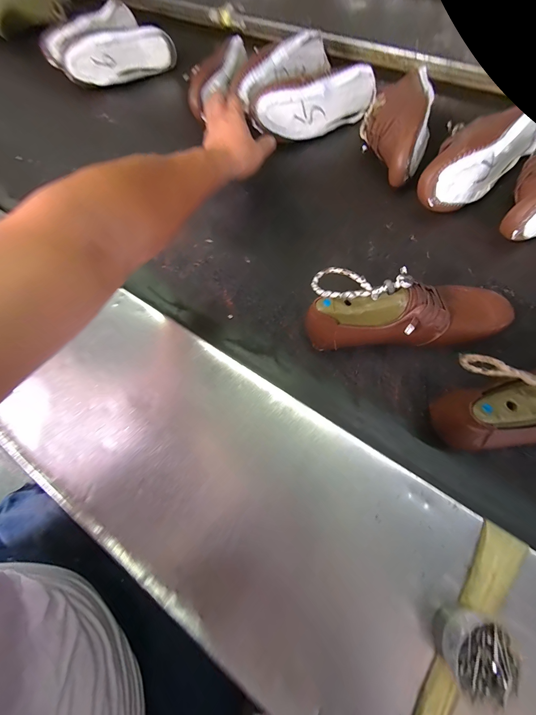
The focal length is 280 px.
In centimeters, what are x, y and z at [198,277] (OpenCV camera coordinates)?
(-10.6, -12.2, 42.8)

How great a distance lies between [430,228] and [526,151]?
20.4 cm

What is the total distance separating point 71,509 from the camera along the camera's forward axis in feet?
0.938

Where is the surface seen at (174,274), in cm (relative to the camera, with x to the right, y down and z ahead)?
(-14.5, -12.9, 43.4)

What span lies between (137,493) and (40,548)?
0.754ft

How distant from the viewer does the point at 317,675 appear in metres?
0.225

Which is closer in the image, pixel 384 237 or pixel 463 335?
pixel 463 335

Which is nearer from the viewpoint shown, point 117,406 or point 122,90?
point 117,406

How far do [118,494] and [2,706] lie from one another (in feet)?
0.481

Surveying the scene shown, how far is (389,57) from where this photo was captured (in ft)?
1.773

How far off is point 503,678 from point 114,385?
426 mm

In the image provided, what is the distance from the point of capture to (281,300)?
40.8 centimetres

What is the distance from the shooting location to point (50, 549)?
0.385 metres

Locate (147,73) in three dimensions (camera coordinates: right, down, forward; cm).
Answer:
(-26.9, -63.6, 62.6)

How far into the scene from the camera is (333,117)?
19.99 inches

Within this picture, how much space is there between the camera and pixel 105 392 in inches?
13.26

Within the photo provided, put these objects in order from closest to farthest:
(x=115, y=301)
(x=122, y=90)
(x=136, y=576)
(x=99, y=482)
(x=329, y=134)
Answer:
(x=136, y=576) < (x=99, y=482) < (x=115, y=301) < (x=329, y=134) < (x=122, y=90)

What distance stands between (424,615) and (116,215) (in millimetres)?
437

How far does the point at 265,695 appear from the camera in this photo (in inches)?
8.70

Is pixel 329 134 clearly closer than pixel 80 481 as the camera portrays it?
No

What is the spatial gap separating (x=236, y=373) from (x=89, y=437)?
0.181m

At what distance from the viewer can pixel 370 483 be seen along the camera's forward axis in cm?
27.3

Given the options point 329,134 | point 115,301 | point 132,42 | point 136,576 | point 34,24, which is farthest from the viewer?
point 34,24
